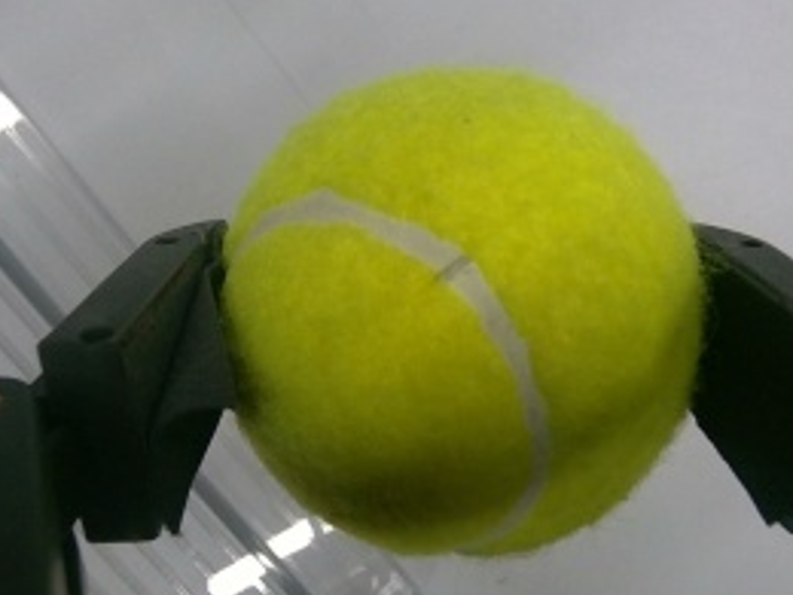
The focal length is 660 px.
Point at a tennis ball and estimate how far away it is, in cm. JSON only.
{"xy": [465, 309], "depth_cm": 6.0}
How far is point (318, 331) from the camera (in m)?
0.065
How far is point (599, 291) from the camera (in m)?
0.063
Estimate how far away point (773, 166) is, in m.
0.210
